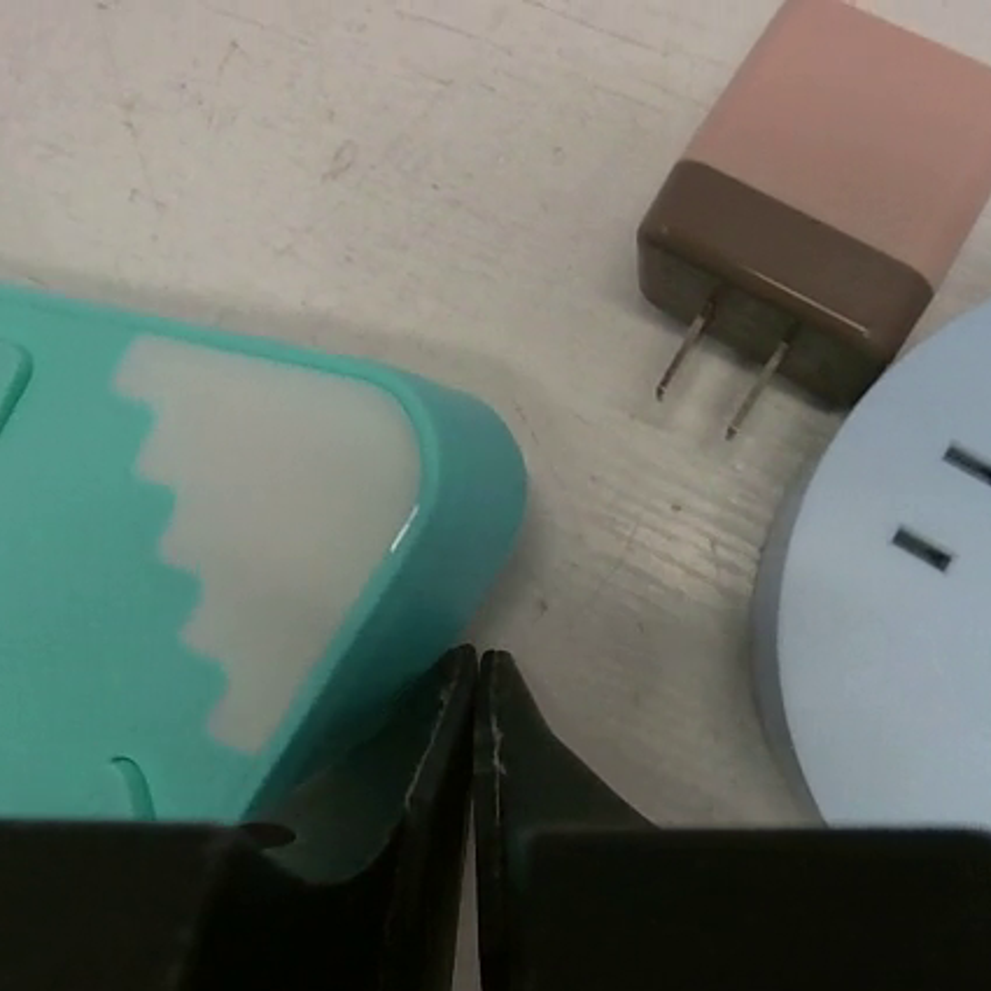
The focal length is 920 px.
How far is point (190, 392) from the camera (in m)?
0.12
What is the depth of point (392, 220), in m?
0.16
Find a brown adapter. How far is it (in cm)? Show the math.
Position in the image: (817, 211)
Edges: (687, 153), (934, 293)
Apparent size = sqrt((934 - 687)^2 + (293 - 153)^2) = 284 px
Actual size ≈ 4.0 cm
Depth = focal length * actual size / apparent size = 920 * 4.0 / 284 = 13.0 cm
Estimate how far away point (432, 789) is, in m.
0.09
